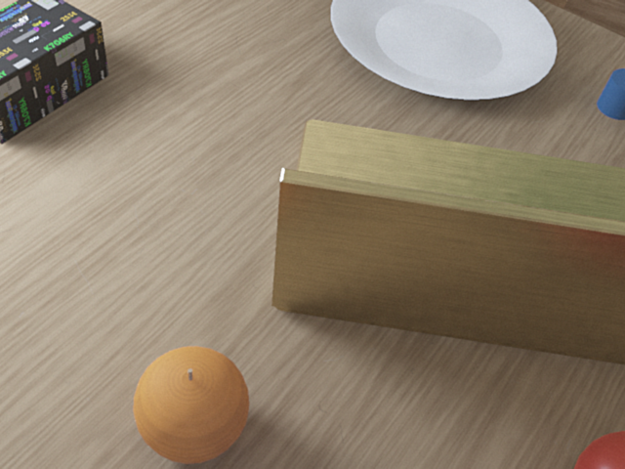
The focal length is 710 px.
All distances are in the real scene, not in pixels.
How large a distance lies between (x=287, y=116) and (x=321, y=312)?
22.8 cm

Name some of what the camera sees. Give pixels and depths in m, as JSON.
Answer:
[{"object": "laptop", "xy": [488, 249], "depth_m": 0.398}, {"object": "cylinder", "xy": [622, 94], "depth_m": 0.705}, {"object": "plate", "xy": [449, 44], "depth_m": 0.772}, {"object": "box", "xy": [19, 64], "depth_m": 0.591}]

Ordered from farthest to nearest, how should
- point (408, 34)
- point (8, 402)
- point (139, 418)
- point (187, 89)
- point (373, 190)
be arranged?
point (408, 34) → point (187, 89) → point (8, 402) → point (139, 418) → point (373, 190)

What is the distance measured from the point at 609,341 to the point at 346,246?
215mm

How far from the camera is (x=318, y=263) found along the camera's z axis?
0.448 meters

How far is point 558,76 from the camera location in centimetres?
76.3

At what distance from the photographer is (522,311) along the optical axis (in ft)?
1.550

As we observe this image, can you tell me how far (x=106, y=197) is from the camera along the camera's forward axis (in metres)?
0.591

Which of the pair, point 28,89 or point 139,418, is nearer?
point 139,418

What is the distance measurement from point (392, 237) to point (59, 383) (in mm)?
253

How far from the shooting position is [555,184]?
64.1 centimetres

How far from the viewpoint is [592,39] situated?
0.814 meters

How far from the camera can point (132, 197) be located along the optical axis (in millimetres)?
594

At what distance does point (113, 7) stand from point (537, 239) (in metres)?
0.561

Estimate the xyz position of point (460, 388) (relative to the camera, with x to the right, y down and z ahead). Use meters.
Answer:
(0.106, 0.111, 0.514)

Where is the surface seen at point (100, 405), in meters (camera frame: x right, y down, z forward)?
(-0.143, 0.115, 0.476)

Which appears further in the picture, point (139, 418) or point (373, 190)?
point (139, 418)

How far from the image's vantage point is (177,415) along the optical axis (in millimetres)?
414
